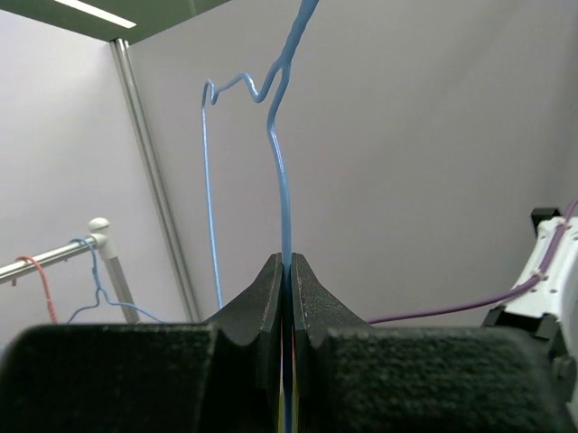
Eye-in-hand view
[request] In this picture, how far from the camera is the surface at (480, 274) in millimeters? A rough figure will do. Return JSON.
[reply] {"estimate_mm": 731}
[request] Estimate the depth separation of the surface at (55, 177) relative to the surface at (551, 331). [millimeters] A rough figure will do. Return JSON.
[reply] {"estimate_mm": 343}
[request] how far apart the surface at (181, 73) and the surface at (51, 306)
[millimeters] A rough figure will do. Return JSON.
[reply] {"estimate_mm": 623}
[request] Distance between the surface at (55, 177) and the surface at (551, 331) please
[millimeters] A rough figure will do. Return JSON.
[reply] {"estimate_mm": 817}
[request] Can you see whether the surface at (408, 29) or the surface at (51, 306) is farther from the camera? Return JSON.
[reply] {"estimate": "surface at (408, 29)"}
[request] which one closer to camera, the surface at (181, 73) or the surface at (154, 345)? Return JSON.
[reply] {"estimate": "surface at (154, 345)"}
[request] Distance between the surface at (480, 274) and the surface at (408, 29) please
[millimeters] A rough figure will do. Return JSON.
[reply] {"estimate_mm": 511}
